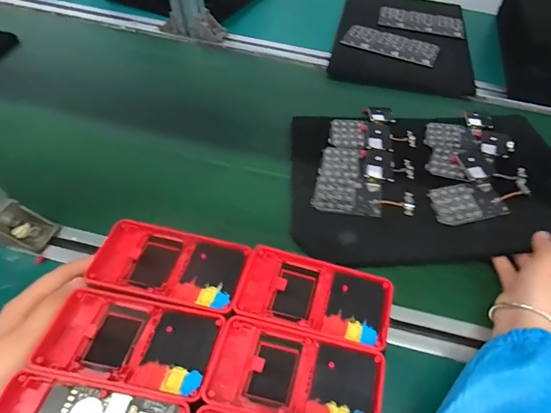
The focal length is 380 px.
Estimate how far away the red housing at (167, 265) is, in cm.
32.0
